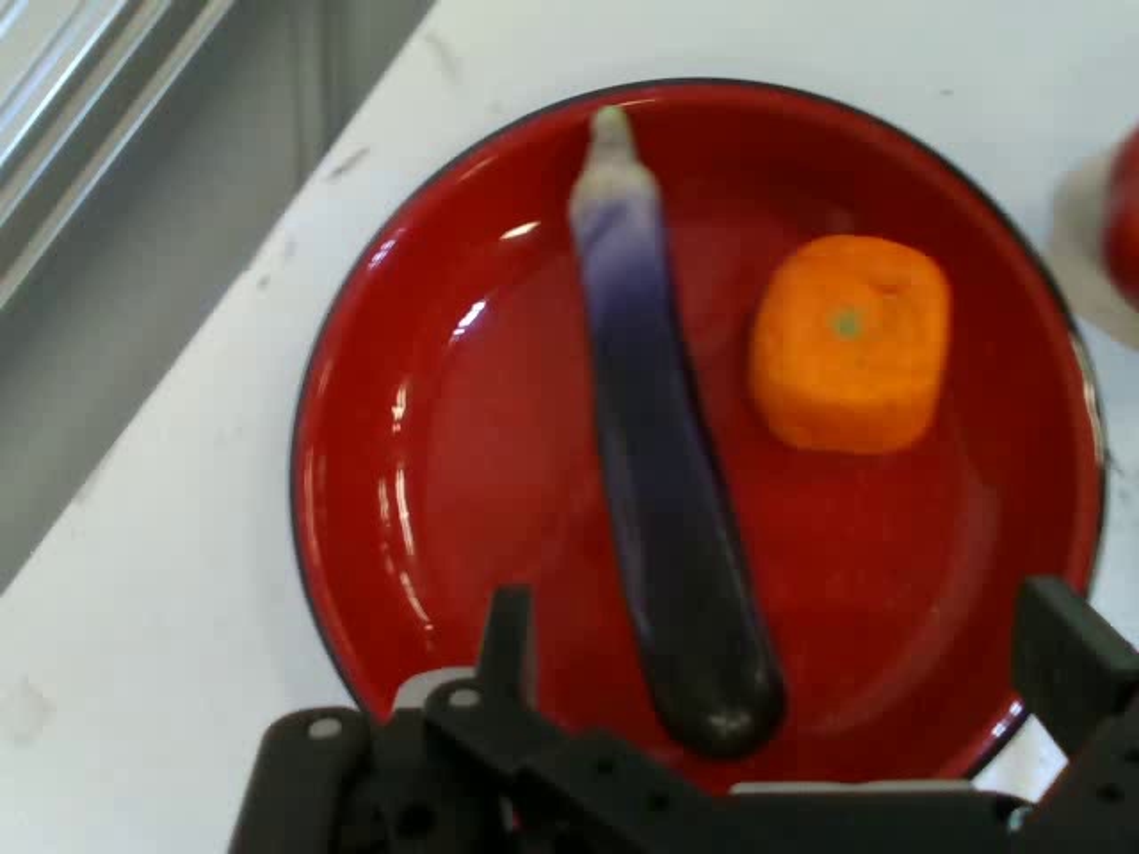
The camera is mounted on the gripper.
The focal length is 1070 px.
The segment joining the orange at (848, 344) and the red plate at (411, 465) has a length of 15.4 cm.
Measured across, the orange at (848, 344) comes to 5.6 cm.
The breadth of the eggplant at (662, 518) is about 3.2 cm.
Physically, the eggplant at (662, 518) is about 17.7 cm in length.
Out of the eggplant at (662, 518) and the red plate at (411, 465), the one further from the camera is the red plate.
